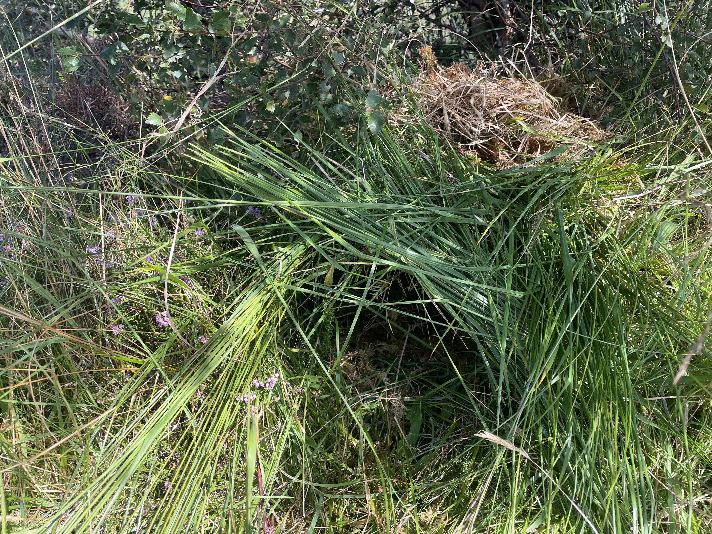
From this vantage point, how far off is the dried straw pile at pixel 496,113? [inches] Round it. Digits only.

46

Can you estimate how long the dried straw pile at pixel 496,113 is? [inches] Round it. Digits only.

13

